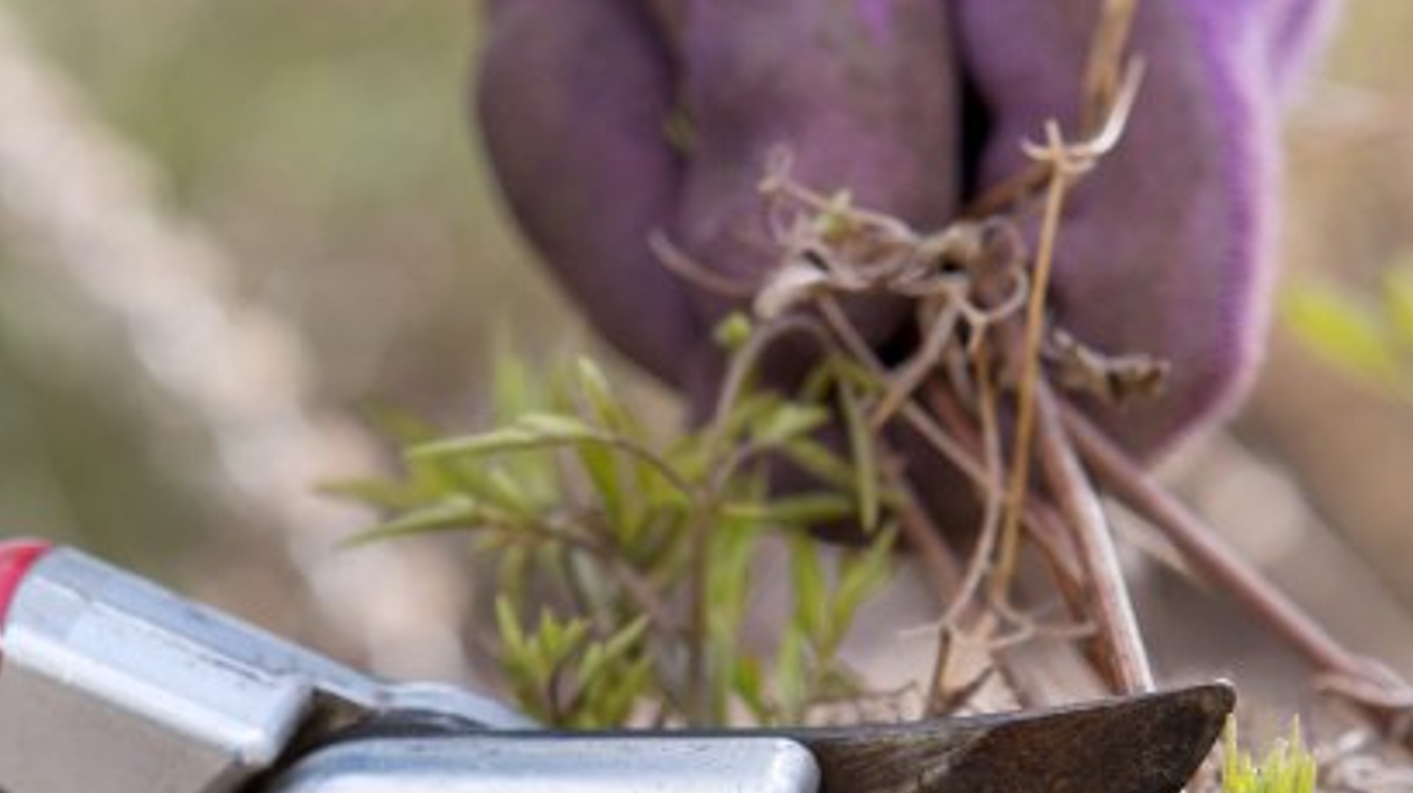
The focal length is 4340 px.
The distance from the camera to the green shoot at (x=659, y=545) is 0.395 m.
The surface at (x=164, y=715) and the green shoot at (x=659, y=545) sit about 0.048 m from each other.
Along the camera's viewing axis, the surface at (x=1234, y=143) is 0.407 m out.
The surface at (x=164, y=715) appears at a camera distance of 0.383 m.
